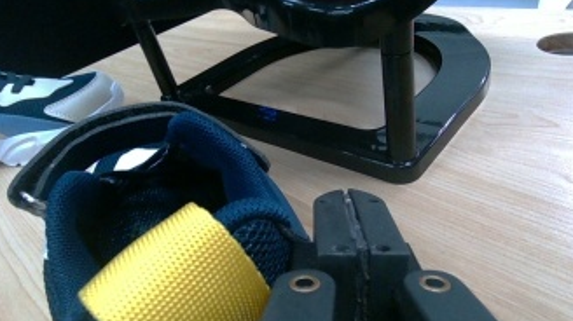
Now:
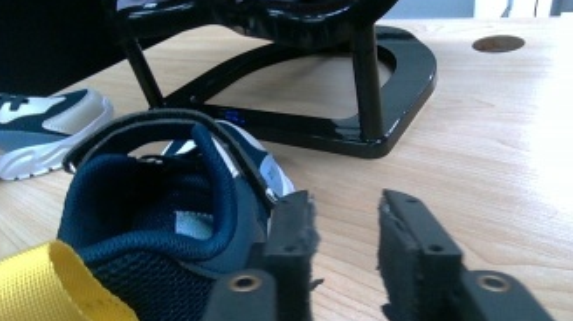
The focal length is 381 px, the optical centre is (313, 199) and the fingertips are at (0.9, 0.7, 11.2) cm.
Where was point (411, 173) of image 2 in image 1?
[444, 209]
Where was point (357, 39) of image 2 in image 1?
[388, 38]
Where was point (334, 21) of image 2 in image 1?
[359, 16]
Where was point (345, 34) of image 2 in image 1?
[372, 31]
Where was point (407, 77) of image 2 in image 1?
[453, 81]
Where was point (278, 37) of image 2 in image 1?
[292, 31]
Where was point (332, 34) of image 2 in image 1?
[357, 31]
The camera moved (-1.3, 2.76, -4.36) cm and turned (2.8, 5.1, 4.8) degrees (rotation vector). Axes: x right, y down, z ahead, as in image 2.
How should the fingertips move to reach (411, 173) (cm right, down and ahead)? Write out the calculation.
In image 1: (444, 209)
Lens distortion: small
Corrected for the turn = (444, 209) rotated by (-2.8, -5.1, -4.8) degrees = (408, 218)
Parallax in y = 218 - 173 = 45 px
Pixels from centre = 218 - 199 = 19 px
Depth = (focal length * move down - pixels from centre * move ahead) / parallax = (381 * 2.76 - 19 * (-4.36)) / 45 = (1051.56 - (-82.84)) / 45 = 1134.4 / 45 = 25.2 cm
Right of the camera = (x - centre x) * depth / focal length = (411 - 313) * 25.2 / 381 = 6.5 cm
Down from the camera = (y - centre y) * depth / focal length = (173 - 199) * 25.2 / 381 = -1.7 cm
From the fingertips = (right, down, depth) - fingertips = (6.5, -1.7, 25.2) - (0.9, 0.7, 11.2) = (5.6, -2.4, 14.0) cm
Between the fingers? no
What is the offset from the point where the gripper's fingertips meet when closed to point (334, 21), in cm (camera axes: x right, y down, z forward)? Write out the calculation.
In image 1: (359, 16)
Lens distortion: small
Corrected for the turn = (359, 16) rotated by (-2.8, -5.1, -4.8) degrees = (310, 38)
Parallax in x = 310 - 334 = -24 px
Pixels from centre = 310 - 313 = -3 px
Depth = (focal length * move right - pixels from centre * move ahead) / parallax = (381 * (-1.3) - (-3) * (-4.36)) / (-24) = (-495.3 - 13.08) / (-24) = -508.38 / (-24) = 21.2 cm
Right of the camera = (x - centre x) * depth / focal length = (334 - 313) * 21.2 / 381 = 1.2 cm
Down from the camera = (y - centre y) * depth / focal length = (21 - 199) * 21.2 / 381 = -9.9 cm
From the fingertips = (right, down, depth) - fingertips = (1.2, -9.9, 21.2) - (0.9, 0.7, 11.2) = (0.3, -10.6, 10.0) cm
Between the fingers? no
